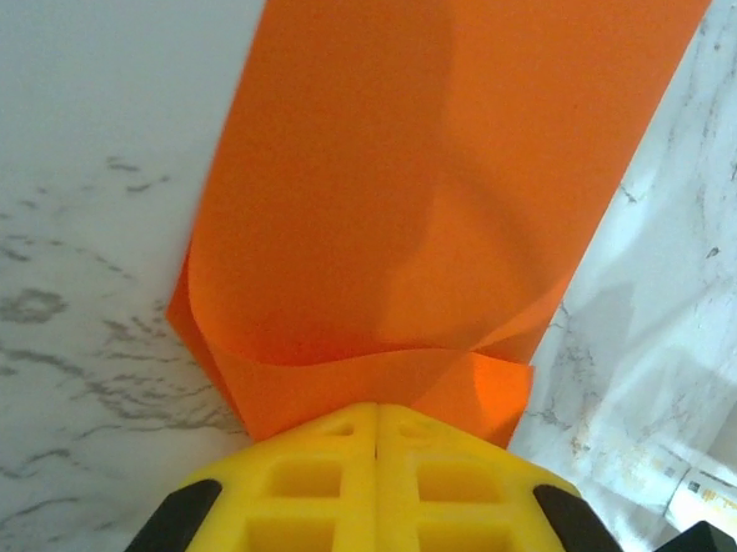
Guess how far the surface at column 179, row 448 is from the lens.

~70 mm

Checking: how far is the surface at column 631, row 39 from my camera right now?

~107 mm

Would you say the surface at column 429, row 389 or the surface at column 320, row 169 is farther from the camera?

the surface at column 429, row 389

Would you say the surface at column 607, row 296 sits under 330 mm away from the camera? (Y/N)

Y

Where along the depth axis is the surface at column 510, row 38, counting from the camera?

~82 mm

Need depth of the surface at column 262, row 216 from the camera.

~64 mm

